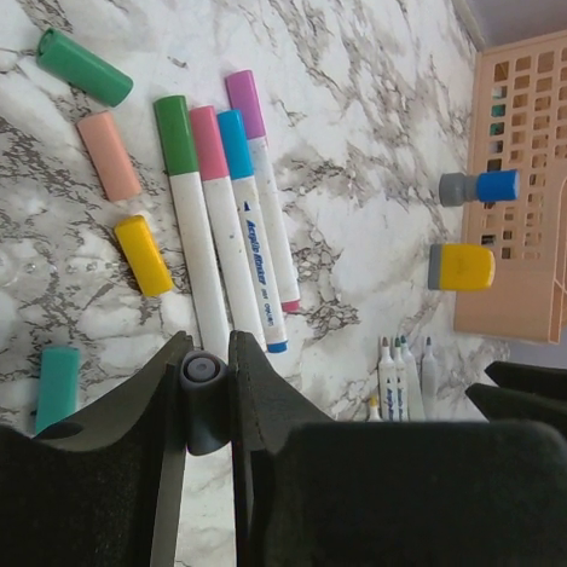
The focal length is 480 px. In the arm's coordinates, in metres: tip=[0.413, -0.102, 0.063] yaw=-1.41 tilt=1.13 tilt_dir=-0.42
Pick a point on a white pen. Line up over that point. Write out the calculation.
White pen: pixel (231, 125)
Spot straight below the gripper: (117, 330)
Gap right in the picture ≈ 0.052 m
Gap up in the picture ≈ 0.087 m
Picture right, in the arm's axes = (cos(yaw), sin(yaw)) = (cos(-1.41), sin(-1.41)) = (0.160, -0.987)
Picture up, in the arm's axes = (-sin(yaw), cos(yaw)) = (0.987, 0.160)
Move = gap right × picture right + gap up × picture up = 0.052 × (0.160, -0.987) + 0.087 × (0.987, 0.160) = (0.094, -0.037) m
Target = tip + move = (0.413, -0.102) + (0.094, -0.037) = (0.507, -0.139) m
Length of the move = √(0.094² + (-0.037)²) = 0.101 m
Lined up already (within 0.02 m)? 0.101 ≥ 0.02, so no
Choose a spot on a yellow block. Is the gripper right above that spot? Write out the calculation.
Yellow block: pixel (139, 247)
Spot straight below the gripper: (117, 330)
Gap right in the picture ≈ 0.003 m
Gap up in the picture ≈ 0.031 m
Picture right, in the arm's axes = (cos(yaw), sin(yaw)) = (cos(-1.41), sin(-1.41)) = (0.160, -0.987)
Picture up, in the arm's axes = (-sin(yaw), cos(yaw)) = (0.987, 0.160)
Move = gap right × picture right + gap up × picture up = 0.003 × (0.160, -0.987) + 0.031 × (0.987, 0.160) = (0.031, 0.002) m
Target = tip + move = (0.413, -0.102) + (0.031, 0.002) = (0.444, -0.100) m
Length of the move = √(0.031² + 0.002²) = 0.031 m
Lined up (within 0.02 m)? 0.031 ≥ 0.02, so no
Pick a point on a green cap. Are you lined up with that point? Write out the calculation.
Green cap: pixel (179, 155)
Spot straight below the gripper: (117, 330)
Gap right in the picture ≈ 0.022 m
Gap up in the picture ≈ 0.068 m
Picture right, in the arm's axes = (cos(yaw), sin(yaw)) = (cos(-1.41), sin(-1.41)) = (0.160, -0.987)
Picture up, in the arm's axes = (-sin(yaw), cos(yaw)) = (0.987, 0.160)
Move = gap right × picture right + gap up × picture up = 0.022 × (0.160, -0.987) + 0.068 × (0.987, 0.160) = (0.071, -0.011) m
Target = tip + move = (0.413, -0.102) + (0.071, -0.011) = (0.484, -0.113) m
Length of the move = √(0.071² + (-0.011)²) = 0.072 m
Lined up (within 0.02 m)? 0.072 ≥ 0.02, so no
